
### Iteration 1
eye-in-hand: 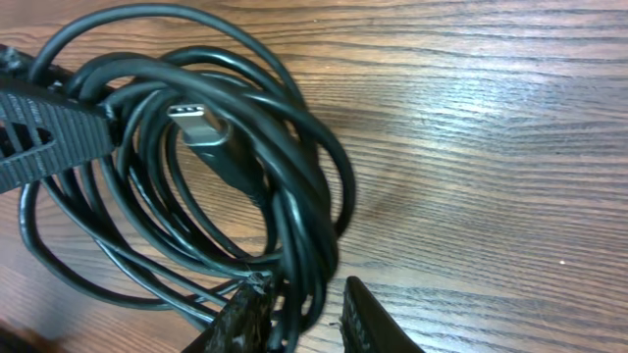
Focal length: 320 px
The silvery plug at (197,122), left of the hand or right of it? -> Left.

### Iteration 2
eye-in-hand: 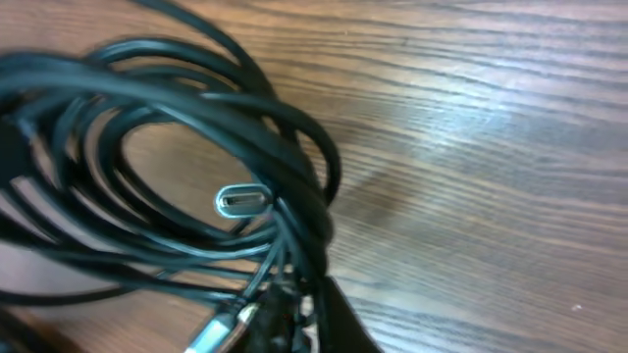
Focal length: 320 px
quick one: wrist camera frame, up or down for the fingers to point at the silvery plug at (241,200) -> Up.
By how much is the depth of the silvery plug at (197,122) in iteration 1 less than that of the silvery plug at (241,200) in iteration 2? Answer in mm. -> 24 millimetres.
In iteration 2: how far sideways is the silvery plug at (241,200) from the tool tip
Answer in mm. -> 22 millimetres to the left.
